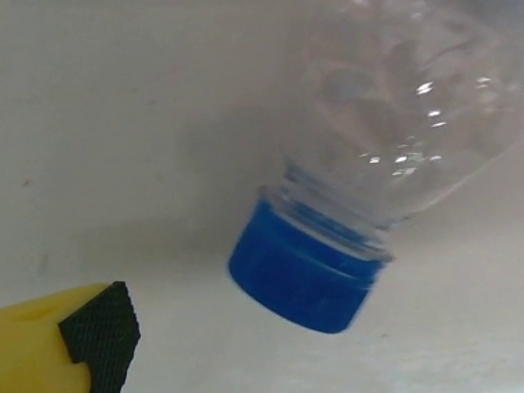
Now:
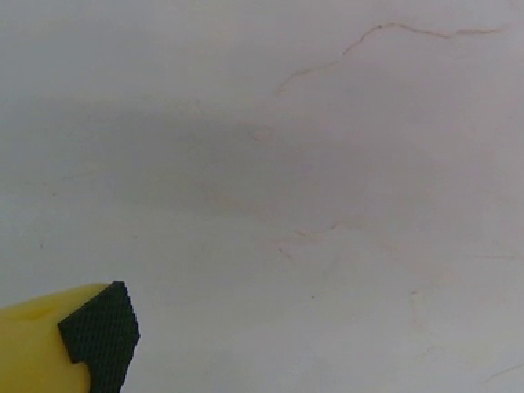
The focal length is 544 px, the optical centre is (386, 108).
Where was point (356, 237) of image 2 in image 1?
out of view
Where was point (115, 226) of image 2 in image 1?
[253, 141]
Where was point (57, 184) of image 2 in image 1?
[156, 90]
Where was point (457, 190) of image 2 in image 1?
out of view
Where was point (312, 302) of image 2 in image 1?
out of view
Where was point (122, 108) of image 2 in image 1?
out of view
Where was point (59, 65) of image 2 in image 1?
out of view
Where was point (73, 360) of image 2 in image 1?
on the gripper
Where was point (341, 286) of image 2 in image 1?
out of view
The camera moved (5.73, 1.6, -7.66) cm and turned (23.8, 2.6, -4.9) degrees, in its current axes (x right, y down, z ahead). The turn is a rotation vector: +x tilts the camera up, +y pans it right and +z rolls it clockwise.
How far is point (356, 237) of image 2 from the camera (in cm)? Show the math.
Same point in image 1: out of view, so can't triangulate
Depth ≈ 22.4 cm
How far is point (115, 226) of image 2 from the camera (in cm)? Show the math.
Same point in image 1: (253, 141)
Lens distortion: small
Without the rotation = (253, 141) rotated by (-23.8, -2.6, 4.9) degrees = (195, 375)
Shift in y = 375 - 226 = 149 px
Pixels from centre = 375 - 108 = 267 px
Depth = (focal length · move down - pixels from centre · move ahead) / shift = (544 · 1.6 - 267 · (-7.66)) / 149 = (870.4 - (-2045.22)) / 149 = 2915.62 / 149 = 19.6 cm
